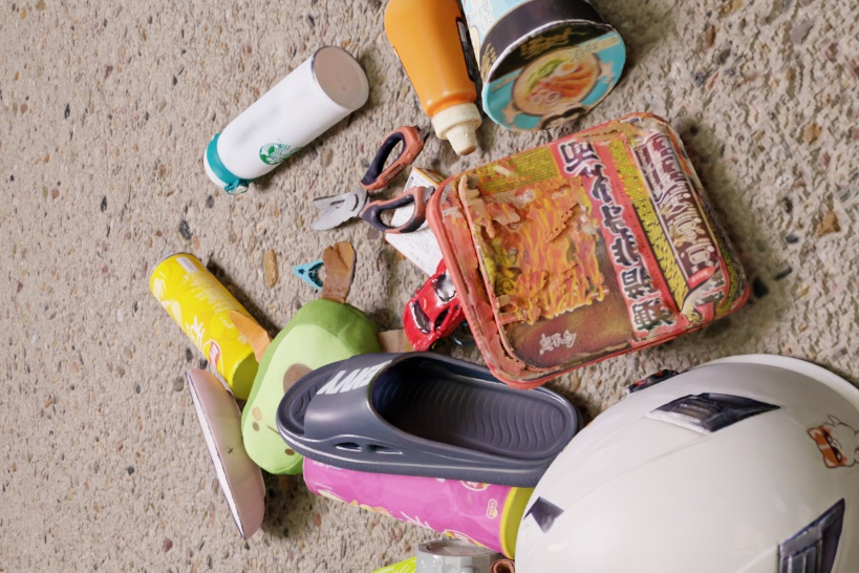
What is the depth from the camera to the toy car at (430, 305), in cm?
81.5
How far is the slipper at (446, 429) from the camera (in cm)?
77.0
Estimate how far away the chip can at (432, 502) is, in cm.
81.1
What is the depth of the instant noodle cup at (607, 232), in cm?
67.7
